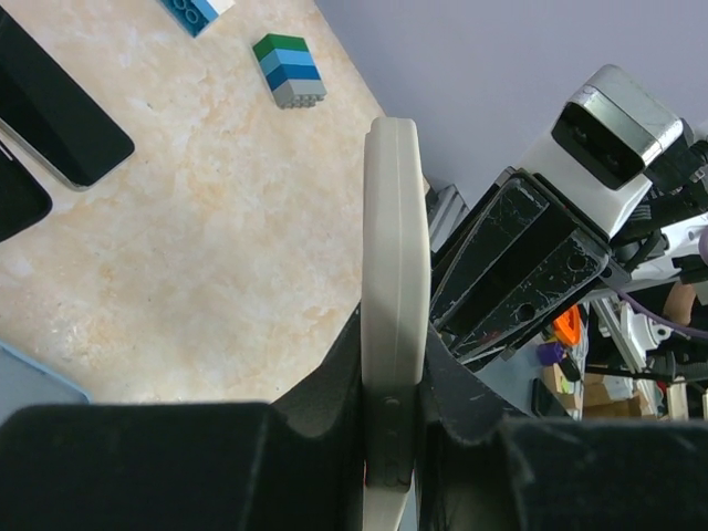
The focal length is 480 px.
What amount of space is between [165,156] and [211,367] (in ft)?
0.654

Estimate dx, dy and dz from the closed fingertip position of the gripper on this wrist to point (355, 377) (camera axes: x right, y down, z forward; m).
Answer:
(-0.012, 0.003, -0.052)

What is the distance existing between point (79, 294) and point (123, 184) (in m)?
0.104

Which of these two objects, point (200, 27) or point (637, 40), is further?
point (637, 40)

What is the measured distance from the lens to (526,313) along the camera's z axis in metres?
0.218

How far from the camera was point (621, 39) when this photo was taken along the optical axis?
0.628 meters

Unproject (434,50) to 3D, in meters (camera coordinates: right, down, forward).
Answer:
(0.127, -0.340, 0.743)

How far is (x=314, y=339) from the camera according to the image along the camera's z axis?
527mm

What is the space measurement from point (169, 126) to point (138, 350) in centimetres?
21.5

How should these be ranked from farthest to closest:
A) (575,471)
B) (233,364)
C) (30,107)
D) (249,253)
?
(249,253)
(233,364)
(30,107)
(575,471)

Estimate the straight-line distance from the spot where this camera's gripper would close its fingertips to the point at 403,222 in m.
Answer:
0.060

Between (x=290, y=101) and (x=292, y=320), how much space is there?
0.268 meters

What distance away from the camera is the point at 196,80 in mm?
511

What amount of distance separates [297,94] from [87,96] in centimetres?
23.5

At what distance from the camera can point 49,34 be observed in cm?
41.2

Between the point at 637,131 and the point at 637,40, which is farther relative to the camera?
the point at 637,40

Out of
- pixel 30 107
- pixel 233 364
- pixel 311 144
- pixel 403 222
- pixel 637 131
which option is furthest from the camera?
pixel 311 144

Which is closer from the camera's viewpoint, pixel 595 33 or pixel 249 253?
pixel 249 253

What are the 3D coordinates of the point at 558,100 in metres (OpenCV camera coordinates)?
(0.315, -0.255, 0.710)

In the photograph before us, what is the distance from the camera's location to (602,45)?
64.2 cm

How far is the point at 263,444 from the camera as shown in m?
0.034

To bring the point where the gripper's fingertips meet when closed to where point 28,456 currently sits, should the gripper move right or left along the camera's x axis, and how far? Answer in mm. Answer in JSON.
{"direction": "left", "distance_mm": 34}

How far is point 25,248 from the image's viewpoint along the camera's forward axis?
1.163 feet

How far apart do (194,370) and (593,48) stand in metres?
0.662

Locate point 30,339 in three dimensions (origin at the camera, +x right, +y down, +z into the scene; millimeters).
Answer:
(-219, 50, 341)

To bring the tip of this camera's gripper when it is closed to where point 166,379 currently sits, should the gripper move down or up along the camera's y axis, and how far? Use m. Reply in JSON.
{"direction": "down", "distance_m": 0.073}

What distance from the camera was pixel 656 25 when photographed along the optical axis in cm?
60.2
